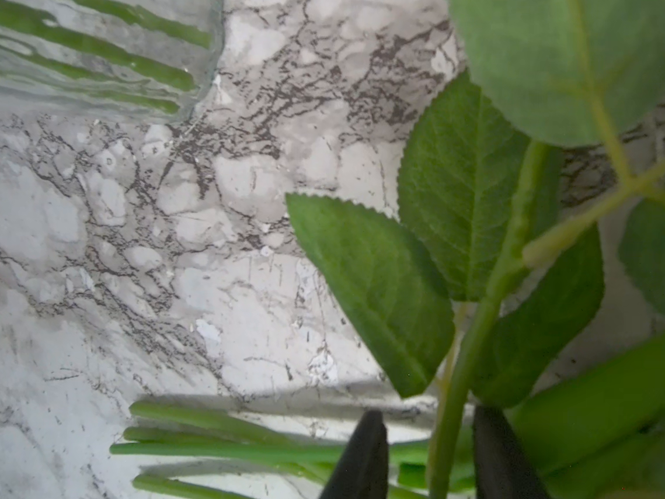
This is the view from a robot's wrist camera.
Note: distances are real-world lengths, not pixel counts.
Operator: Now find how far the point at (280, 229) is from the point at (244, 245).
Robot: 2.0 cm
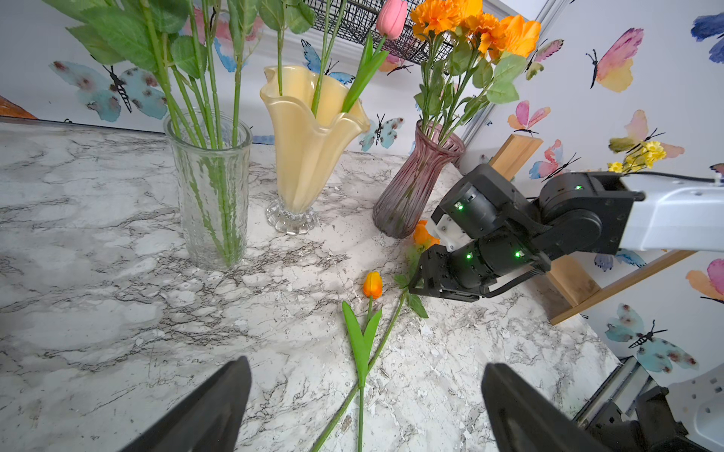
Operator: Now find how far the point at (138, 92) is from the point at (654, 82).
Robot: 106.4 cm
